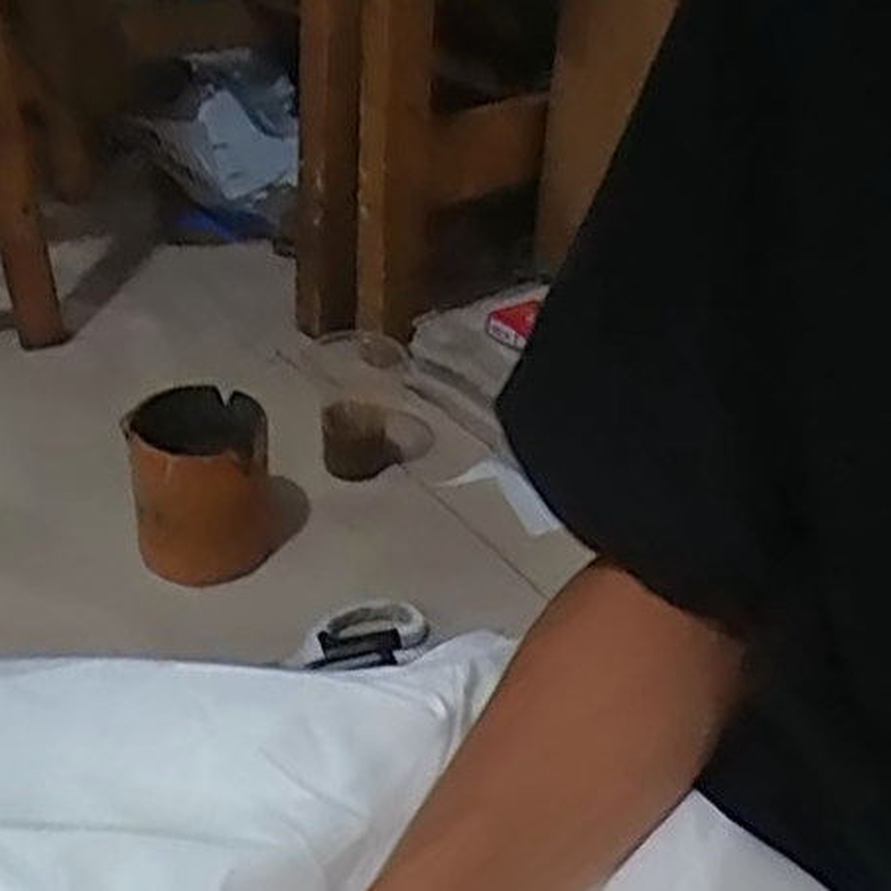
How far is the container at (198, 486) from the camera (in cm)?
68.6
